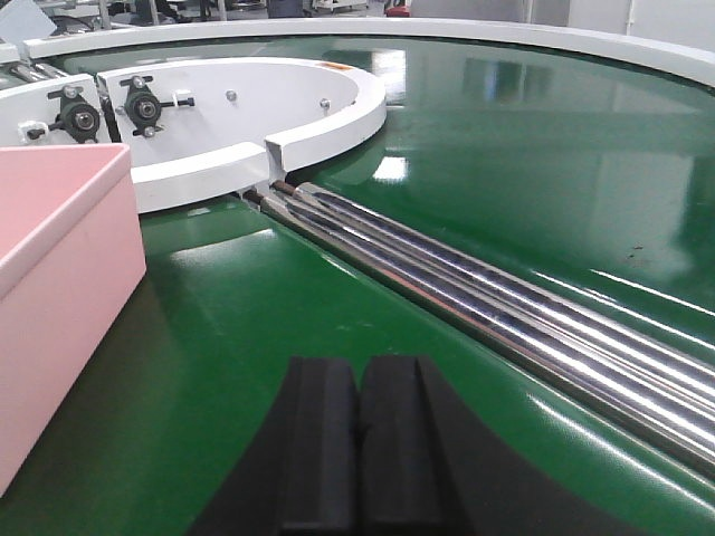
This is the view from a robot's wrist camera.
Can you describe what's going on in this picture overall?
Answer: A glossy green surface fills most of the view, crossed diagonally by a set of shiny metallic strips. A pink object sits at the left edge, and behind it are curved white walls with dark round fittings attached. Two dark gripper fingers reach in from the bottom.
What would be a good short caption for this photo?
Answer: Metal strips across a glossy green surface
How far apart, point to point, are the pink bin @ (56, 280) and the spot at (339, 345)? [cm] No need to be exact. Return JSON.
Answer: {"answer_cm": 16}
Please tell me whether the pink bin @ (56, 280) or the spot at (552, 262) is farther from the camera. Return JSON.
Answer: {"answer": "spot at (552, 262)"}
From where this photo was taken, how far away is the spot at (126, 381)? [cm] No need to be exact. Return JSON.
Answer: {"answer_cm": 33}
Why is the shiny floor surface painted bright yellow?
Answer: The shiny surface is actually green, not yellow.
